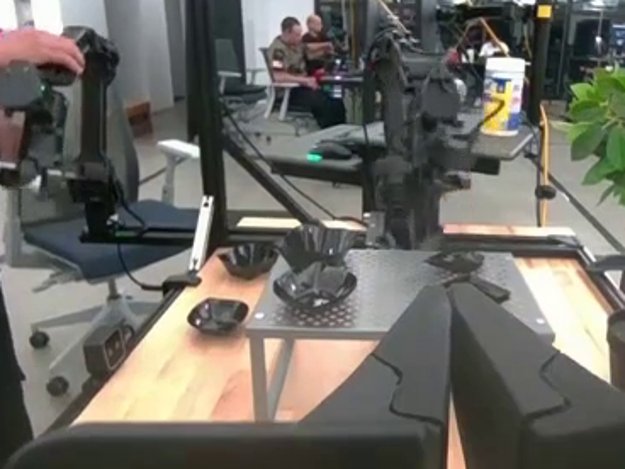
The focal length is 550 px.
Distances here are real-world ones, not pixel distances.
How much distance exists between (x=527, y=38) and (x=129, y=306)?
1.69m

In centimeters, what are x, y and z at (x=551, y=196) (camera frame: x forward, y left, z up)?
(156.3, -71.5, 11.4)

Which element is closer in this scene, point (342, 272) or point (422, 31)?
point (342, 272)

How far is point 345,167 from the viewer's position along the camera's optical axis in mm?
1471

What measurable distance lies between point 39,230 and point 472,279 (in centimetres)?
171.5

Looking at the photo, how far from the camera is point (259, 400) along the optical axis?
1.975 feet

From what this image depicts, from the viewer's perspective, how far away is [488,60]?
4.722 feet

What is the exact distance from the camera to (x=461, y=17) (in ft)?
5.08

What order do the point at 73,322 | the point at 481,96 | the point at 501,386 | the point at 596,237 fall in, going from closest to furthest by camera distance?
the point at 501,386 < the point at 481,96 < the point at 73,322 < the point at 596,237

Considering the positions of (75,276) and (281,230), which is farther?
(75,276)

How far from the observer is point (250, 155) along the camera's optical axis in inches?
45.51

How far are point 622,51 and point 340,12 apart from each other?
2.67 meters

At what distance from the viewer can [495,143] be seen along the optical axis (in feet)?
4.58

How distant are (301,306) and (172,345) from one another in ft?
0.92

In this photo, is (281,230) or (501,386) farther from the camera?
(281,230)

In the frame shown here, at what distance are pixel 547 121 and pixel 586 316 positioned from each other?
97.3 cm

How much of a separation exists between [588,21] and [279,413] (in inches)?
210.27

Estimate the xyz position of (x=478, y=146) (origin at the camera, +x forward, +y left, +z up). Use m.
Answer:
(1.362, -0.426, 0.224)

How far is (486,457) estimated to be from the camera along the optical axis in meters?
0.08

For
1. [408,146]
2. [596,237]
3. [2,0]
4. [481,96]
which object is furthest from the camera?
[2,0]

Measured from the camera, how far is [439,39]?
63.09 inches

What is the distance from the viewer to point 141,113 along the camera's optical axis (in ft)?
20.12

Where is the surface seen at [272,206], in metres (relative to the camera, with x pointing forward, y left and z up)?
(1.199, 0.079, 0.061)
